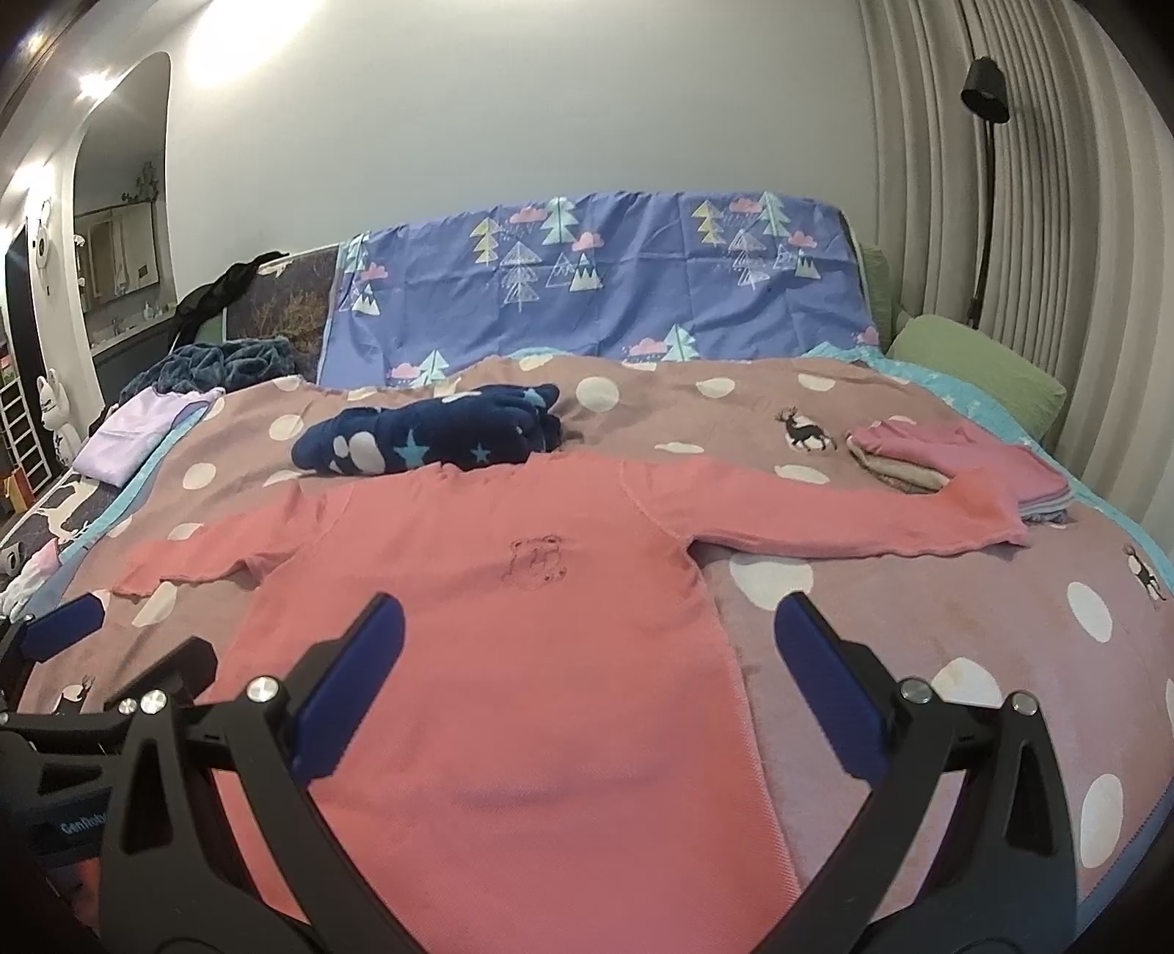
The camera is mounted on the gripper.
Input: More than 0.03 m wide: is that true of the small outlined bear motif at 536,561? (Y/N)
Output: Y
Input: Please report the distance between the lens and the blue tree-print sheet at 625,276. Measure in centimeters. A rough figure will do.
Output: about 106 cm
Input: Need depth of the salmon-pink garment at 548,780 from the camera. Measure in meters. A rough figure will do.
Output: about 0.20 m
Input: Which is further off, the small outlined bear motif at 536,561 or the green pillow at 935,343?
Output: the green pillow
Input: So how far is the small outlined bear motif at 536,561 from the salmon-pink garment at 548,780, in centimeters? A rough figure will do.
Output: about 18 cm
